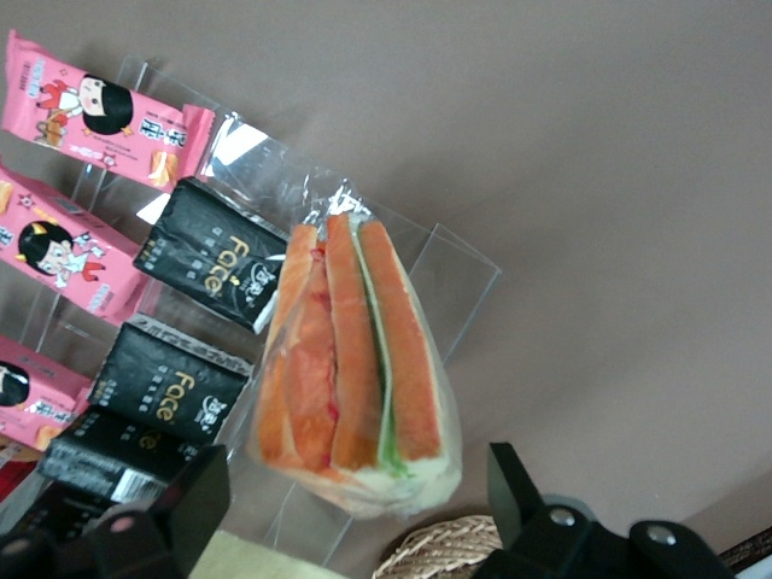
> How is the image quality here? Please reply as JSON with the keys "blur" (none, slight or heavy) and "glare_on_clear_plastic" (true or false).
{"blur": "slight", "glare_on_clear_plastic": true}
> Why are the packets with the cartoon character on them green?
The packets with the cartoon character are actually pink, not green.
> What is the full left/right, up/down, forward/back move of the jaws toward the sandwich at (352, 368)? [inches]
To get to the sandwich at (352, 368): 0.1 inches left, 1.3 inches up and 0.6 inches back.
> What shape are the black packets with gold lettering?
Roughly rectangular
